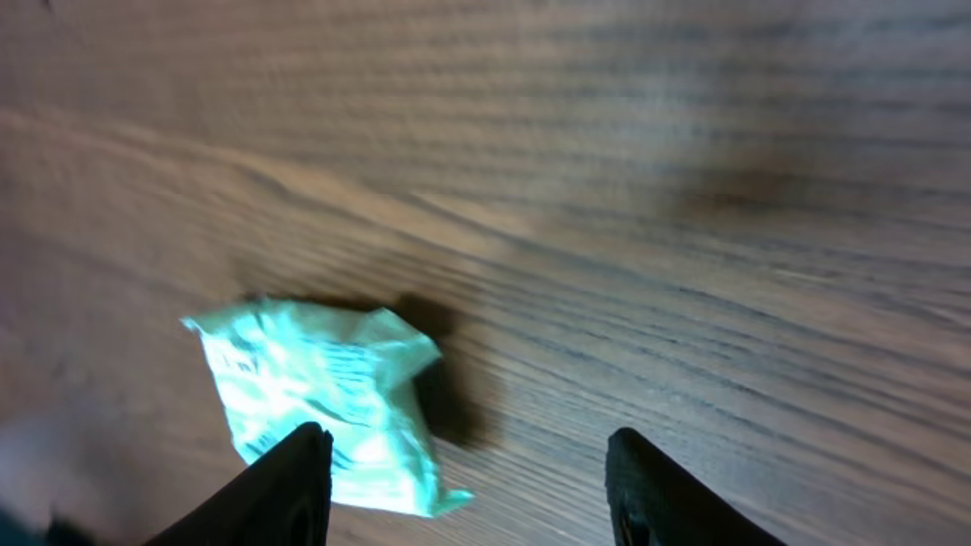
The teal packet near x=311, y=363, relative to the gripper: left side or right side?

Left.

What's the depth of the teal packet in this frame? No need to be exact. Don't use digits.

Sixteen centimetres.

